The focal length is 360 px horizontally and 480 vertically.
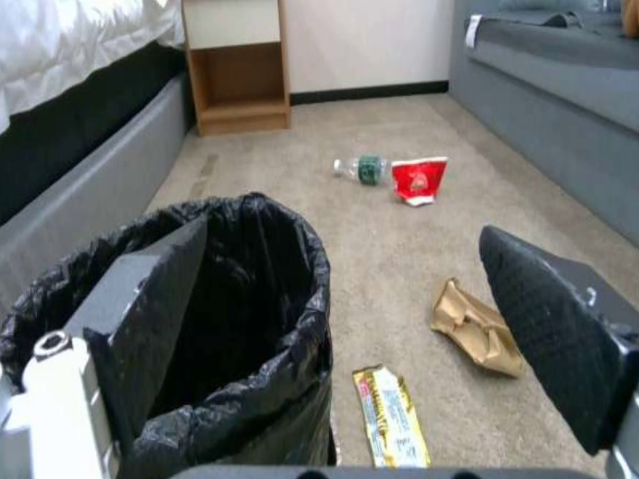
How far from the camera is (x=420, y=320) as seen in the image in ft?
2.201

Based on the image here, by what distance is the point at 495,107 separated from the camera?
134.9 centimetres

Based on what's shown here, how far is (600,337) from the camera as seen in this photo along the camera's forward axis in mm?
84

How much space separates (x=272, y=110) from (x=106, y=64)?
2.456 ft

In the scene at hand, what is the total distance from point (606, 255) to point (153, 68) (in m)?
1.430

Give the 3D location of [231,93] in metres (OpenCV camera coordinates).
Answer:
(-0.444, -0.550, 1.779)

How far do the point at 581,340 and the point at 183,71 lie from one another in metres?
1.753

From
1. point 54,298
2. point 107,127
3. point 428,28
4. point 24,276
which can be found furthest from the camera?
point 428,28

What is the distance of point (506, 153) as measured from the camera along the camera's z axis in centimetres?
124.4

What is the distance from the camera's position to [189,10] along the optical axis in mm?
1361

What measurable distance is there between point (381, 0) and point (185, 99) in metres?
0.980

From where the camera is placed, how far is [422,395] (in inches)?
21.83

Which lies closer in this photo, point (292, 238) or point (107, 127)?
point (292, 238)

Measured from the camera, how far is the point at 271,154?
134.0 centimetres

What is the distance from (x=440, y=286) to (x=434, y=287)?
1.3 centimetres

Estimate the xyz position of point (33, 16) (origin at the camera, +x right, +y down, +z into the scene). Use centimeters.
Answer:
(-50.4, -29.6, 61.3)

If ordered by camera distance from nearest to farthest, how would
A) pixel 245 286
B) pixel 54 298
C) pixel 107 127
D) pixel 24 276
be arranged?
pixel 54 298 < pixel 245 286 < pixel 24 276 < pixel 107 127

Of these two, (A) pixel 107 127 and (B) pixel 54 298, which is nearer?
(B) pixel 54 298

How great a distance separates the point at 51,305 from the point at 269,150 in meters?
1.101

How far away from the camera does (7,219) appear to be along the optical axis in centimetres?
60.2

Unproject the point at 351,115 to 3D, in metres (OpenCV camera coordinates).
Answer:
(0.150, -0.433, 1.657)

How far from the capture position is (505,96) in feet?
4.149

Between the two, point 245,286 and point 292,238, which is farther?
point 245,286
